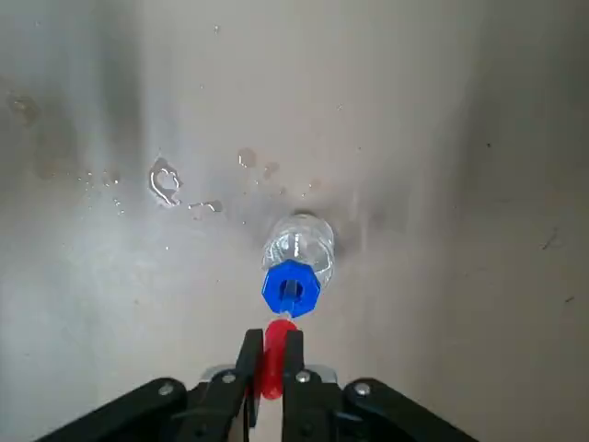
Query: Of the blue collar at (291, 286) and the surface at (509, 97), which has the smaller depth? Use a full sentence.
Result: The nearer to the camera, of the blue collar at (291, 286) and the surface at (509, 97), is the blue collar at (291, 286).
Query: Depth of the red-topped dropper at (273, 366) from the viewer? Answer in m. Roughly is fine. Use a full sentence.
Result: The distance between the lens and the red-topped dropper at (273, 366) is 0.15 meters.
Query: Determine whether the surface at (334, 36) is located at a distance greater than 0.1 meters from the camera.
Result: yes
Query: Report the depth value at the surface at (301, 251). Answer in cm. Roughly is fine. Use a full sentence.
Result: Measured from the camera, the surface at (301, 251) is 24 centimeters away.
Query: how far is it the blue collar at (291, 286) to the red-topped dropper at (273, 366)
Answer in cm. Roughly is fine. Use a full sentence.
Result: The distance from the blue collar at (291, 286) to the red-topped dropper at (273, 366) is 8 centimeters.
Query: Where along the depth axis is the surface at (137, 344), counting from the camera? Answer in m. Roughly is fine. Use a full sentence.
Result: The distance between the lens and the surface at (137, 344) is 0.36 meters.
